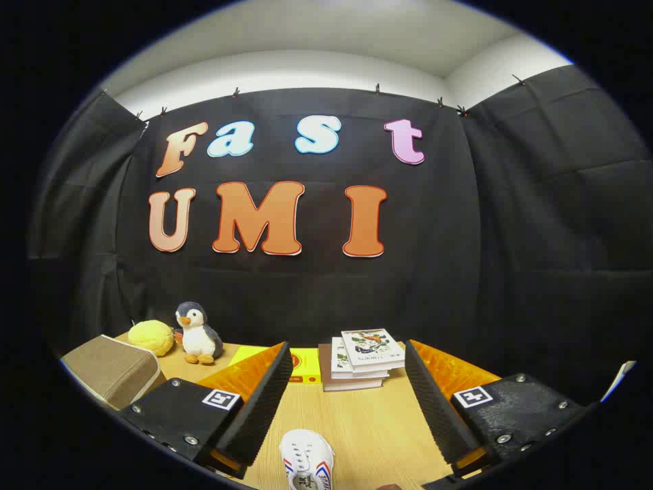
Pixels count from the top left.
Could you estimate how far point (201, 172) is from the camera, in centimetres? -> 85.7 centimetres
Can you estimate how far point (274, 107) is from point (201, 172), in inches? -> 19.5 inches
